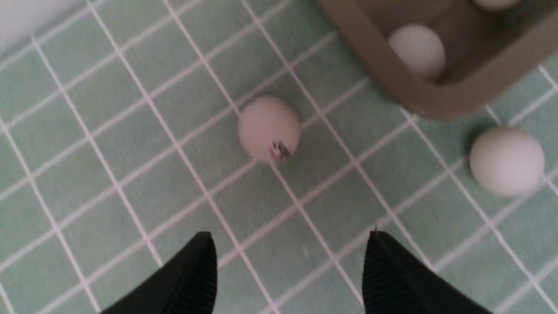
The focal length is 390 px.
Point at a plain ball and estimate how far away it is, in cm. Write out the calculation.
Pixel: (506, 159)
Opposite edges: (507, 127), (507, 196)
Apparent size = 196 − 127 = 69 px
Actual size ≈ 4.3 cm
Depth = focal length × actual size / apparent size = 390 × 4.3 / 69 = 24.3 cm
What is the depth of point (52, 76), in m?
0.29
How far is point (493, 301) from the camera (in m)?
0.24
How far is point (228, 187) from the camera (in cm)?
26.8
